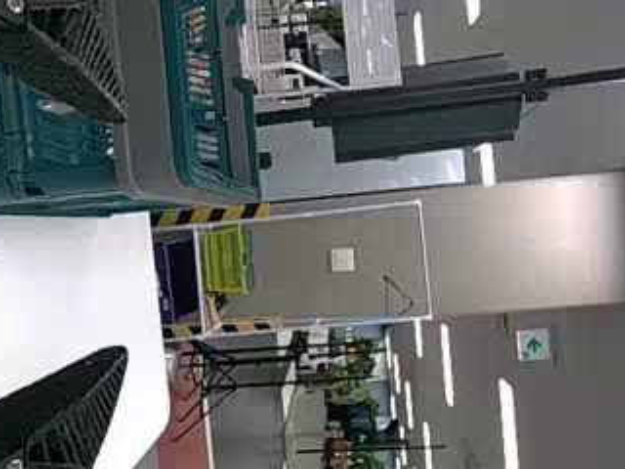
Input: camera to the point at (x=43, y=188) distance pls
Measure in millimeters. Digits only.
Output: 325
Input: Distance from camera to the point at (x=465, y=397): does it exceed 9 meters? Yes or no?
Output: no
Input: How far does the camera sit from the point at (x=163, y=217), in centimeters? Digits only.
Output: 243.7
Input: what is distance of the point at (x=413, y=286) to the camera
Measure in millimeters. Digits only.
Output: 2322
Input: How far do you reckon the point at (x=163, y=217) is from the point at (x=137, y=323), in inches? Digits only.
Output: 72.0
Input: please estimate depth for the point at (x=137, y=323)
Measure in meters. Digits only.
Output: 0.717
